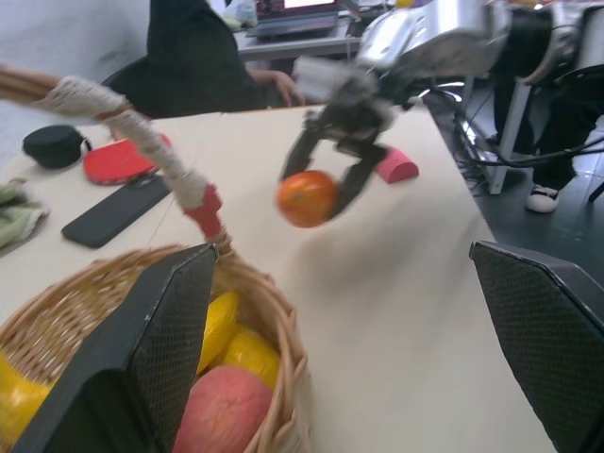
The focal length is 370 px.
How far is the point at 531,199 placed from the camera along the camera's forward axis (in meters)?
1.272

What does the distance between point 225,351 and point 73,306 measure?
5.27 inches

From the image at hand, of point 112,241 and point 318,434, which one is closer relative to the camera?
point 318,434

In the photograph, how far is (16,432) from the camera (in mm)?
227

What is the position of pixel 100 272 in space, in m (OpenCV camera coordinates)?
(-0.161, 0.035, 0.299)

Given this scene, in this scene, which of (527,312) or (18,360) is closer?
(527,312)

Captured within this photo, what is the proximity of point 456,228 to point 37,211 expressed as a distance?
582 millimetres

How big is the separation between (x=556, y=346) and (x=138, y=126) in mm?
198

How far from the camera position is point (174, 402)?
70mm

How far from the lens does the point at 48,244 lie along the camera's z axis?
499mm

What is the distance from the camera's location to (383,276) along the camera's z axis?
377 mm

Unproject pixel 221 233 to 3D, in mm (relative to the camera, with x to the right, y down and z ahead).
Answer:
(-56, 3, 264)

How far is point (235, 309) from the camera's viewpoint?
280 millimetres

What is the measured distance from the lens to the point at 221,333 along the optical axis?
10.43 inches

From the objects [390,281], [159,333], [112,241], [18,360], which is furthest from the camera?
[112,241]

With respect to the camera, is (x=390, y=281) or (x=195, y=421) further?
(x=390, y=281)

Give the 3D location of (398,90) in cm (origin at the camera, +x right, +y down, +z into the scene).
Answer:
(7.9, -11.2, 30.0)

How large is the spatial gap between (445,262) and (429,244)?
31 mm

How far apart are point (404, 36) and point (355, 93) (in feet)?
0.213

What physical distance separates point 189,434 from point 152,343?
154 millimetres

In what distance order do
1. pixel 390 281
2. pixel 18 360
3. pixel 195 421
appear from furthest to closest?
pixel 390 281 > pixel 18 360 > pixel 195 421

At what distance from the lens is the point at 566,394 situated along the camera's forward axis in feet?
0.220

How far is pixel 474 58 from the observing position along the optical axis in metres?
0.301
